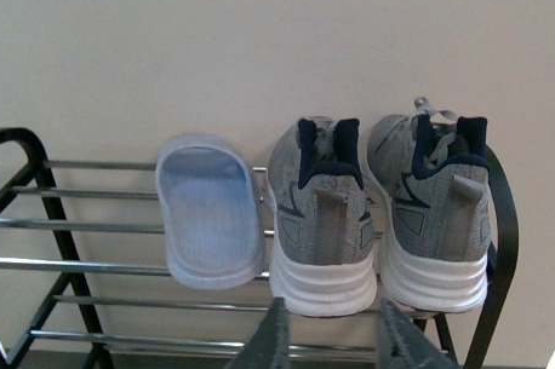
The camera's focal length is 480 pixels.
Prompt: whats the distance gripper tips -> the grey sneaker @ 321,270
(Unit: inches) Roughly is fine.
Response: 9 inches

